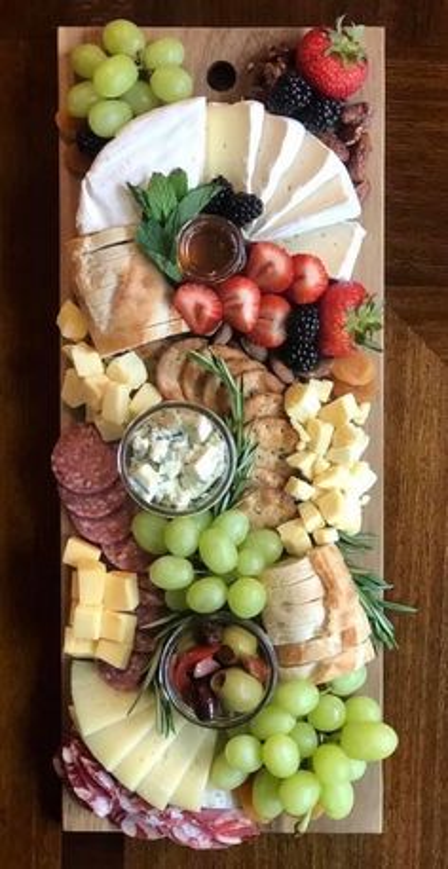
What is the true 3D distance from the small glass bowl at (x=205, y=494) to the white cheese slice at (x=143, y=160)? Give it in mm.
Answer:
The small glass bowl at (x=205, y=494) and the white cheese slice at (x=143, y=160) are 175 mm apart.
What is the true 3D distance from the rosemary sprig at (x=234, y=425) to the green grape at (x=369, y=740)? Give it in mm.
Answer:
The rosemary sprig at (x=234, y=425) and the green grape at (x=369, y=740) are 174 mm apart.
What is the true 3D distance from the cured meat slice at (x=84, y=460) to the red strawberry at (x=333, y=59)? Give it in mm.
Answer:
The cured meat slice at (x=84, y=460) and the red strawberry at (x=333, y=59) are 242 mm apart.
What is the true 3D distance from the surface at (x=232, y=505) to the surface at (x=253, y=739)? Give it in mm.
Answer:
The surface at (x=232, y=505) and the surface at (x=253, y=739) are 119 mm apart.
